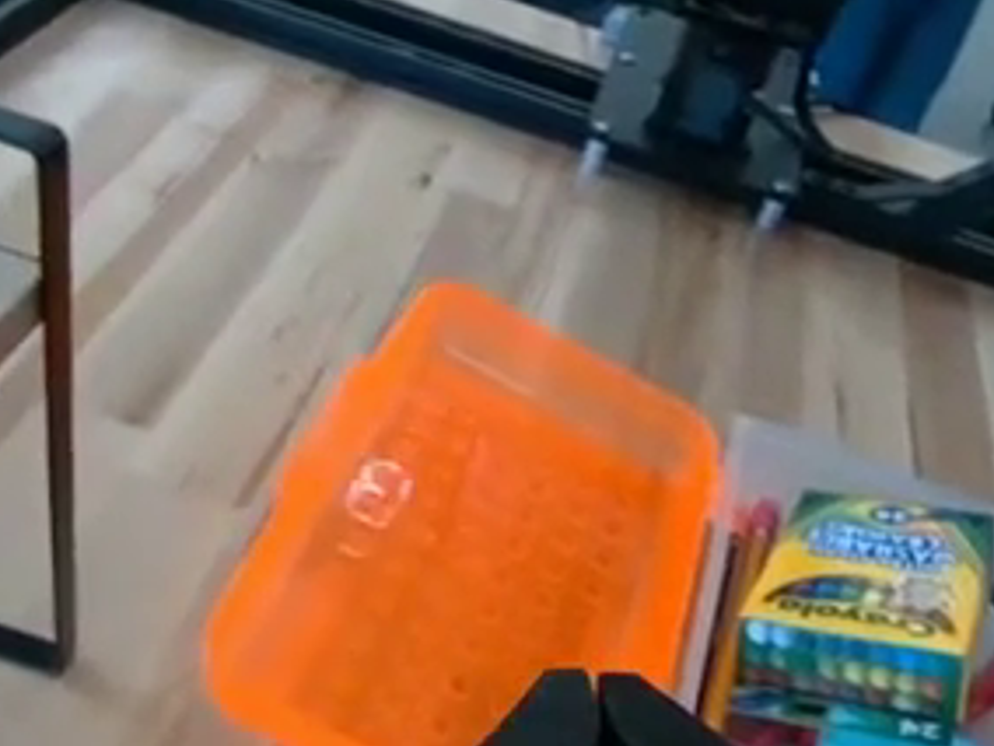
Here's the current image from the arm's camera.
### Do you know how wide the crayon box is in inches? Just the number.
2.8

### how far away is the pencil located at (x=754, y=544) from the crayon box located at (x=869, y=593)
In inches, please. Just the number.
2.4

